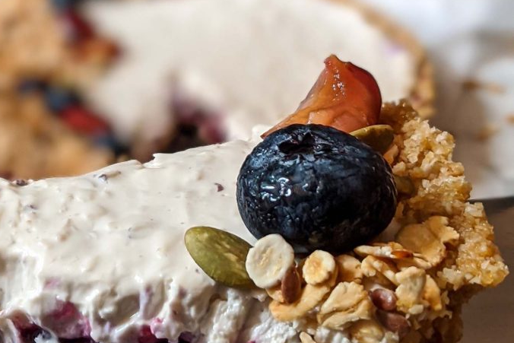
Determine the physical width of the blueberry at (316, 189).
19 millimeters.
